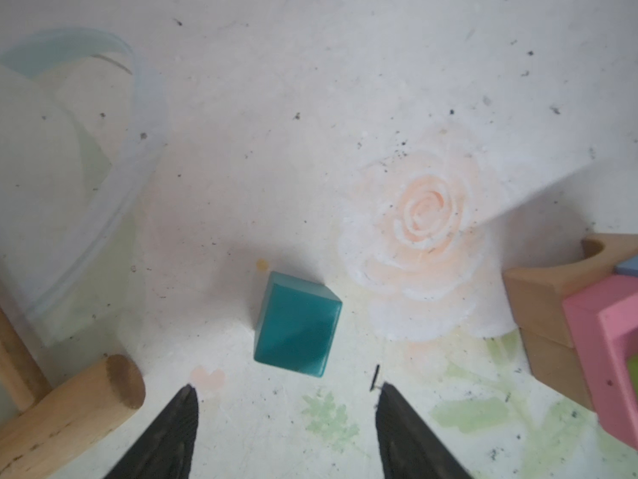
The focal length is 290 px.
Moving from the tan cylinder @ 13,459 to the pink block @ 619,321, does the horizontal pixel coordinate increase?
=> yes
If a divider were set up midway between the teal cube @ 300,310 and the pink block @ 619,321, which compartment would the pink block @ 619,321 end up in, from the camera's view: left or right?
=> right
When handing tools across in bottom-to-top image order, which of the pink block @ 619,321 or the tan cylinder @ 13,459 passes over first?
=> the tan cylinder
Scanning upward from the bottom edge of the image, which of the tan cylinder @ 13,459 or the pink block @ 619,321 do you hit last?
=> the pink block
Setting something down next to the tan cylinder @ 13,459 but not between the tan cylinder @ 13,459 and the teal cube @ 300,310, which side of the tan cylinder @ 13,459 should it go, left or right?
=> left
